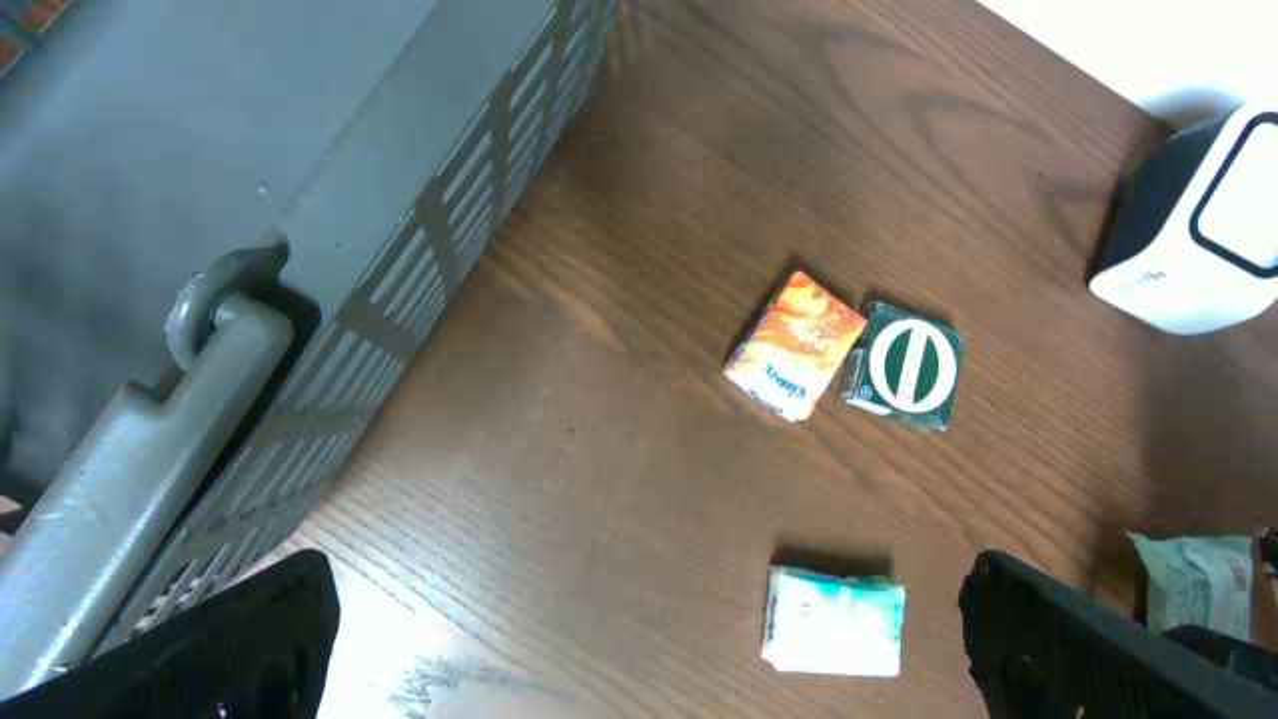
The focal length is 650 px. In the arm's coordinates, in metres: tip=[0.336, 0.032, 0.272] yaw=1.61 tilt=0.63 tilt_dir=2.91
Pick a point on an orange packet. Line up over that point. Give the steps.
Orange packet: pixel (787, 358)
Spot straight below the gripper: (547, 493)
Error right in the image ≈ 0.132 m
Error up in the image ≈ 0.077 m
Image right, in the arm's axes = (cos(yaw), sin(yaw)) = (cos(1.61), sin(1.61)) = (-0.039, 0.999)
Image up, in the arm's axes = (-sin(yaw), cos(yaw)) = (-0.999, -0.039)
Move = error right × image right + error up × image up = 0.132 × (-0.039, 0.999) + 0.077 × (-0.999, -0.039) = (-0.082, 0.129) m
Goal = tip + move = (0.336, 0.032) + (-0.082, 0.129) = (0.254, 0.161) m
Distance to move = √((-0.082)² + 0.129²) = 0.153 m
Lined up before moving (within 0.02 m)? 0.153 ≥ 0.02, so no
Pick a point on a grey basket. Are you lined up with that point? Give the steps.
Grey basket: pixel (388, 216)
Spot straight below the gripper: (547, 493)
Error right in the image ≈ -0.054 m
Error up in the image ≈ 0.083 m
Image right, in the arm's axes = (cos(yaw), sin(yaw)) = (cos(1.61), sin(1.61)) = (-0.039, 0.999)
Image up, in the arm's axes = (-sin(yaw), cos(yaw)) = (-0.999, -0.039)
Move = error right × image right + error up × image up = -0.054 × (-0.039, 0.999) + 0.083 × (-0.999, -0.039) = (-0.081, -0.057) m
Goal = tip + move = (0.336, 0.032) + (-0.081, -0.057) = (0.255, -0.025) m
Distance to move = √((-0.081)² + (-0.057)²) = 0.099 m
Lined up (within 0.02 m)? 0.099 ≥ 0.02, so no
